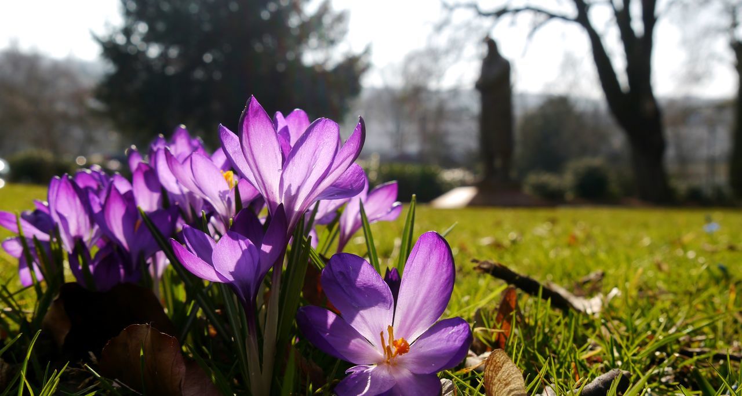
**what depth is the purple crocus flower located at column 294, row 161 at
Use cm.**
23.7 centimetres

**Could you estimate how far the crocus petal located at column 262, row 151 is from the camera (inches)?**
9.3 inches

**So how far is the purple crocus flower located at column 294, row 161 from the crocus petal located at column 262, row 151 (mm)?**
13 millimetres

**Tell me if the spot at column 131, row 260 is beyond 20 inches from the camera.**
nope

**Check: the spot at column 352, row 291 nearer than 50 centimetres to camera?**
yep

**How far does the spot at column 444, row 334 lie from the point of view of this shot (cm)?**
23.6 centimetres

